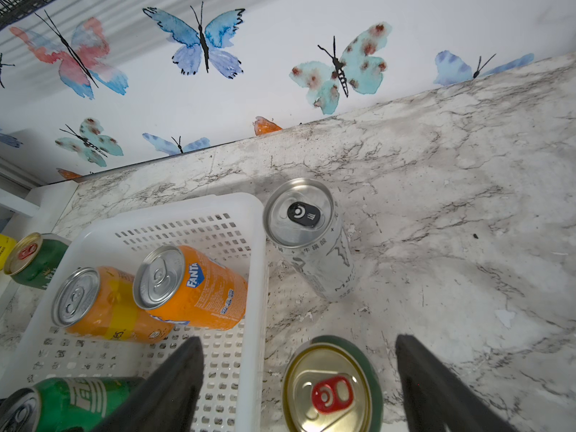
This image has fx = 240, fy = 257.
Q: need distance the spot at <180, 48> to the spot at <279, 172>
Answer in millimetres. A rough figure will do.
A: approx. 227 mm
Q: Identify whichever of the spot at <422, 346> and the spot at <549, 50> lies farther from the camera.
A: the spot at <549, 50>
Q: Next, the distance between the spot at <166, 76> and the spot at <422, 346>. Answer in millimetres. A rough figure will do.
A: approx. 479 mm
Q: Depth of the spot at <279, 172> from the viewer in millimetres? A rough figure will do.
A: approx. 395 mm
Q: What's the range from the camera to the spot at <166, 76> in millimetres? A rough figure will do.
A: approx. 403 mm
Q: Find the distance between the spot at <381, 365> and the camera. Answer in millimetres. A rough figure will do.
A: approx. 233 mm
Q: How far does the camera sit from the spot at <180, 48> in millimetres? A rough figure will do.
A: approx. 367 mm
